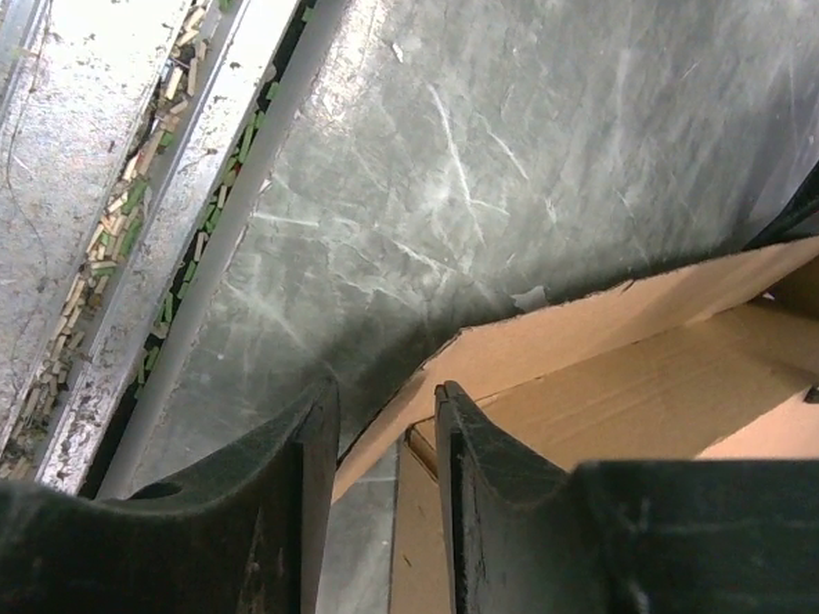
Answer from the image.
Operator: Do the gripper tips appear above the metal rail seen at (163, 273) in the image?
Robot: no
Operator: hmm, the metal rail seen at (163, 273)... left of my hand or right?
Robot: left
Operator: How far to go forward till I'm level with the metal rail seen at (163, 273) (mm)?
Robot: 6
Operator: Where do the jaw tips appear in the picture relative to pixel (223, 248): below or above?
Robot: below
